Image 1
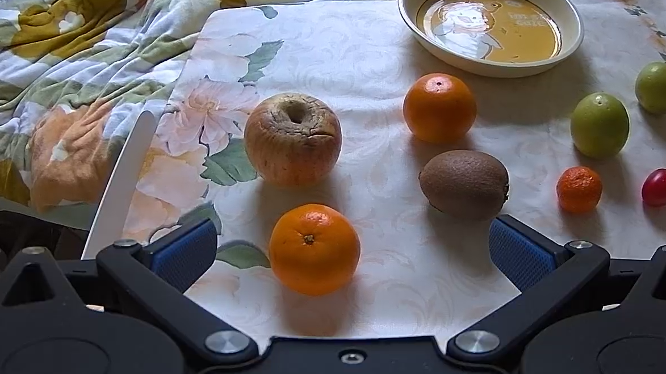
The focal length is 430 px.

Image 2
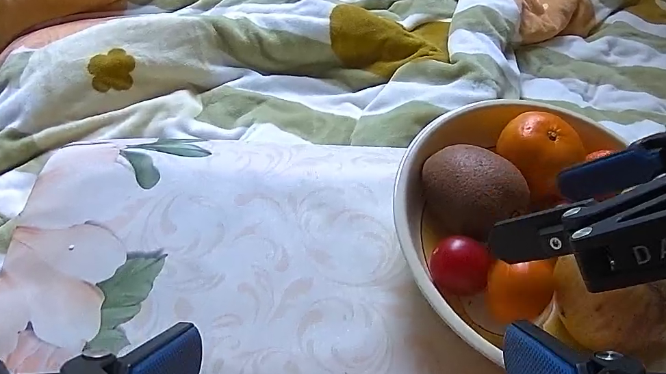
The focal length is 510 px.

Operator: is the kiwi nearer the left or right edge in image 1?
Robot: right
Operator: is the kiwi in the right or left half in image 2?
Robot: right
